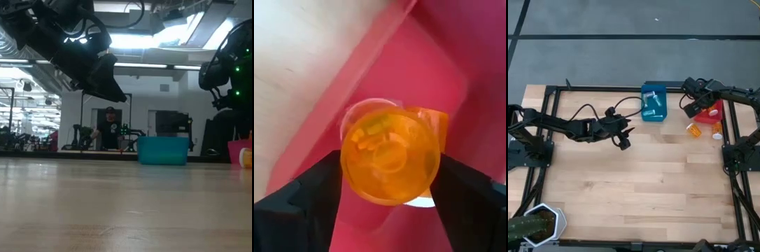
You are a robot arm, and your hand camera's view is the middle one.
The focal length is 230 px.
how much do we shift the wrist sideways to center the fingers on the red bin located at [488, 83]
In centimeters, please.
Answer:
10.1 centimeters right
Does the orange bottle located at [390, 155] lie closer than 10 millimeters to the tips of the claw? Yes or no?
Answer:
no
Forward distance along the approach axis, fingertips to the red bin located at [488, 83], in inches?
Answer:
4.0 inches
